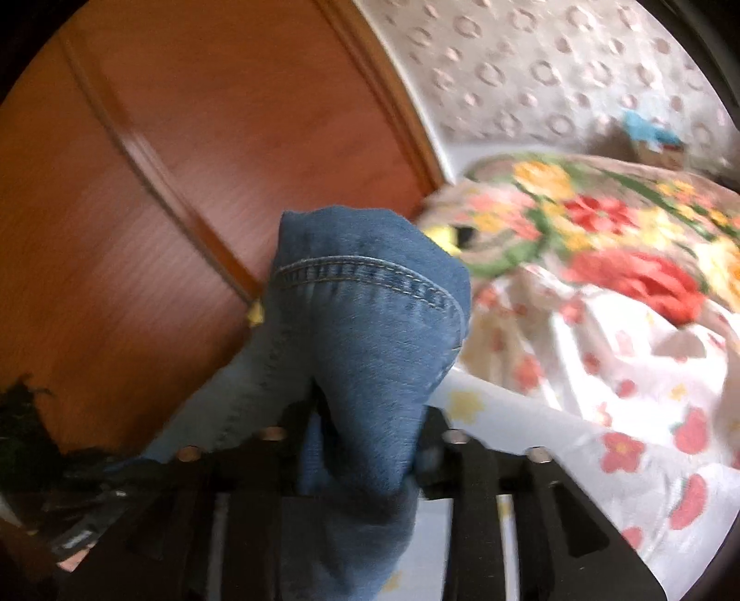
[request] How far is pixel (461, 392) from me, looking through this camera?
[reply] Around 0.177 m.
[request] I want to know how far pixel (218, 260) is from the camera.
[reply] That's 0.542 m.
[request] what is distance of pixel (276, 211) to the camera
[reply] Depth: 0.608 m.
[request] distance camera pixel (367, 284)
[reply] I'd estimate 0.096 m.
